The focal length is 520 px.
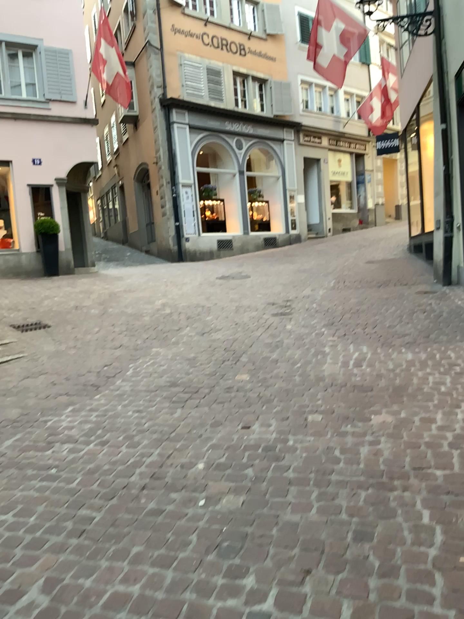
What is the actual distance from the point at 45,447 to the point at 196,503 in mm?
1245

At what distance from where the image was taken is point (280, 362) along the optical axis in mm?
4570

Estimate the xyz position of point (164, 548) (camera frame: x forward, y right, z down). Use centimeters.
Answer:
(210, -27, 100)

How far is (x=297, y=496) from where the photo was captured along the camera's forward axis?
2375 millimetres

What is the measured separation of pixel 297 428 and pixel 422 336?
7.92 feet

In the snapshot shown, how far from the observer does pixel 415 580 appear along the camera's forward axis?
5.83ft

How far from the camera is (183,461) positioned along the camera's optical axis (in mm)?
2832

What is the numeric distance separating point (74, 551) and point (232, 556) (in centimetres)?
67

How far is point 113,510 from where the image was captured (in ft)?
7.95

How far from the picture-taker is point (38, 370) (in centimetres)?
486

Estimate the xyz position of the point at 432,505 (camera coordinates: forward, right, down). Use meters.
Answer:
(2.19, 0.86, 0.86)

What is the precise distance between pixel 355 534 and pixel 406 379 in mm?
1980

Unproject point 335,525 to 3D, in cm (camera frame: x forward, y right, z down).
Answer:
(212, 43, 91)

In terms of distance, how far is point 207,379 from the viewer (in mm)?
4273

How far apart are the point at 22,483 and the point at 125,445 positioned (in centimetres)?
61

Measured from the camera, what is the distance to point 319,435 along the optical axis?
9.82 feet

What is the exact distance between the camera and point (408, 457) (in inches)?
103
